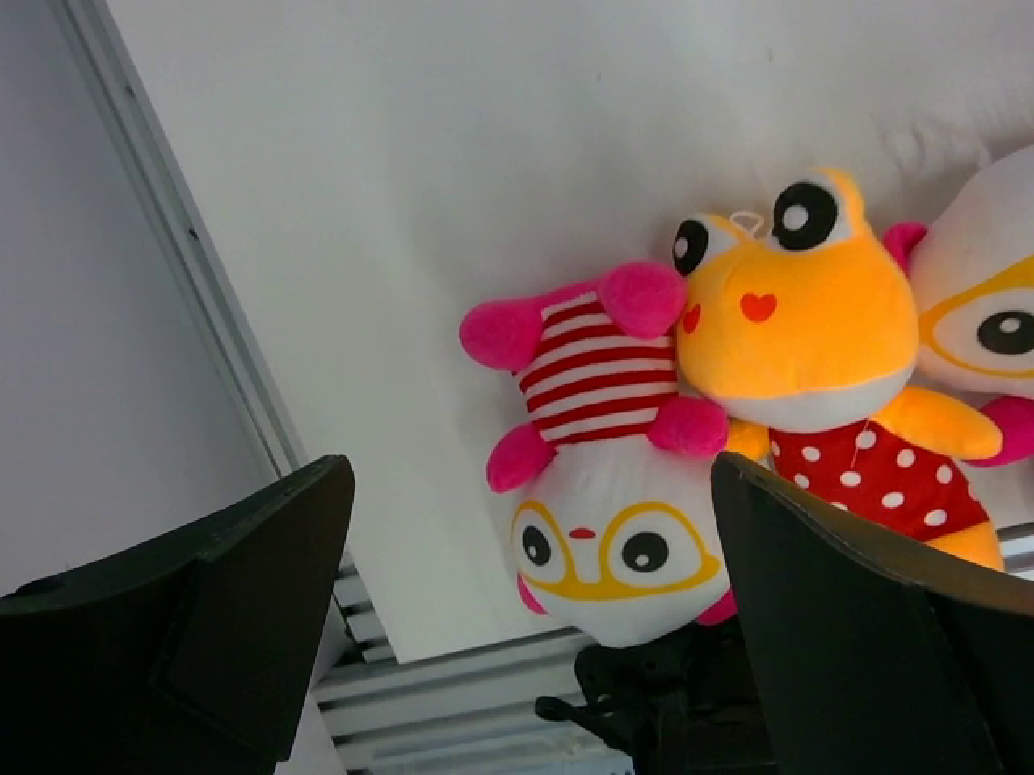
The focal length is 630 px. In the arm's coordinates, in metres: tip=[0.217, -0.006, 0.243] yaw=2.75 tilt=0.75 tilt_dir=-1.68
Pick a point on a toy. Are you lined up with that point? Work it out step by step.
Toy: at (798, 331)
Going straight down, the gripper lands at: (618, 378)
Gap right in the image ≈ 0.076 m
Gap up in the image ≈ 0.025 m
Image right, in the arm's axes = (cos(yaw), sin(yaw)) = (cos(2.75), sin(2.75)) = (-0.924, 0.382)
Image up, in the arm's axes = (-sin(yaw), cos(yaw)) = (-0.382, -0.924)
Move = gap right * image right + gap up * image up = 0.076 * (-0.924, 0.382) + 0.025 * (-0.382, -0.924) = (-0.080, 0.006) m
Goal = tip + move = (0.217, -0.006) + (-0.080, 0.006) = (0.137, 0.000) m
Distance to move = sqrt((-0.080)^2 + 0.006^2) = 0.080 m
Lined up (within 0.02 m)? 0.080 >= 0.02, so no
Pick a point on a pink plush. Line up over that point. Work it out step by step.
Pink plush: at (587, 343)
Going straight down, the gripper lands at: (618, 378)
Gap right in the image ≈ -0.015 m
Gap up in the image ≈ 0.016 m
Image right, in the arm's axes = (cos(yaw), sin(yaw)) = (cos(2.75), sin(2.75)) = (-0.924, 0.382)
Image up, in the arm's axes = (-sin(yaw), cos(yaw)) = (-0.382, -0.924)
Move = gap right * image right + gap up * image up = -0.015 * (-0.924, 0.382) + 0.016 * (-0.382, -0.924) = (0.008, -0.021) m
Goal = tip + move = (0.217, -0.006) + (0.008, -0.021) = (0.225, -0.027) m
Distance to move = sqrt(0.008^2 + (-0.021)^2) = 0.022 m
Lined up to begin with (within 0.02 m)? 0.022 >= 0.02, so no
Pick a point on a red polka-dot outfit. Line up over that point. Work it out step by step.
Red polka-dot outfit: at (860, 467)
Going straight down, the gripper lands at: (618, 378)
Gap right in the image ≈ 0.109 m
Gap up in the image ≈ -0.037 m
Image right, in the arm's axes = (cos(yaw), sin(yaw)) = (cos(2.75), sin(2.75)) = (-0.924, 0.382)
Image up, in the arm's axes = (-sin(yaw), cos(yaw)) = (-0.382, -0.924)
Move = gap right * image right + gap up * image up = 0.109 * (-0.924, 0.382) + (-0.037) * (-0.382, -0.924) = (-0.087, 0.076) m
Goal = tip + move = (0.217, -0.006) + (-0.087, 0.076) = (0.130, 0.070) m
Distance to move = sqrt((-0.087)^2 + 0.076^2) = 0.116 m
Lined up to begin with (within 0.02 m)? 0.116 >= 0.02, so no
